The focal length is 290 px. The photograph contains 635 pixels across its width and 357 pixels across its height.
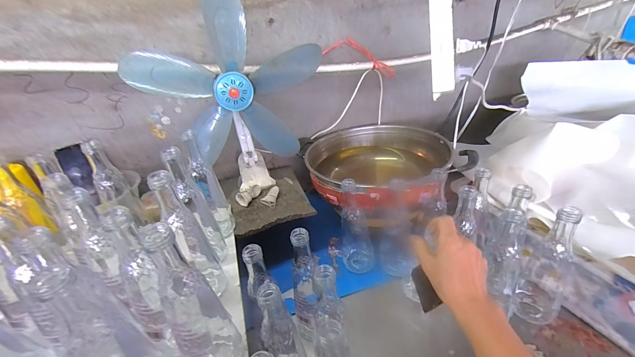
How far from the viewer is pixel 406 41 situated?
77.4cm

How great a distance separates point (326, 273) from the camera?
0.35 metres

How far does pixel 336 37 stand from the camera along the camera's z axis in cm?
70.9

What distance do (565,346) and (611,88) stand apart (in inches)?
25.80

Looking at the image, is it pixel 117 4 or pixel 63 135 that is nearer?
pixel 117 4

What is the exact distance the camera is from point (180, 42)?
617 mm

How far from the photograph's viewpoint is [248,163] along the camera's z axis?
2.315 feet

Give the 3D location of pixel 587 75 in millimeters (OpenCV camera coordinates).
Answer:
(697, -265, 736)

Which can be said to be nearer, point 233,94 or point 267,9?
point 233,94

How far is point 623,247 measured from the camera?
0.45 metres

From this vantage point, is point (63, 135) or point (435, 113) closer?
point (63, 135)

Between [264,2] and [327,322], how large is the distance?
645 mm

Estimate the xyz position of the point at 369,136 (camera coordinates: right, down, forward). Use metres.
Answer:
(0.137, -0.110, 0.758)

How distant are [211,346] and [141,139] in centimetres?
56.3

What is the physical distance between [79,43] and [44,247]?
514 mm

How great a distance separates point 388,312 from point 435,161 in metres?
0.35

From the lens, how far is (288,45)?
2.248 feet

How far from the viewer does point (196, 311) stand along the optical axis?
0.30 m

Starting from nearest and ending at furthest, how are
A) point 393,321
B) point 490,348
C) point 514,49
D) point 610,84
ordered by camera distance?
point 490,348, point 393,321, point 610,84, point 514,49

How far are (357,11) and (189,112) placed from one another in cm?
47.6

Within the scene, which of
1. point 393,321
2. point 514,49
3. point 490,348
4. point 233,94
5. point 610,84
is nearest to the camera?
point 490,348

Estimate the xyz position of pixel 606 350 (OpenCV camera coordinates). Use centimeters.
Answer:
(45.0, 26.7, 44.4)

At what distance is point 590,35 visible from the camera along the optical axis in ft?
2.60
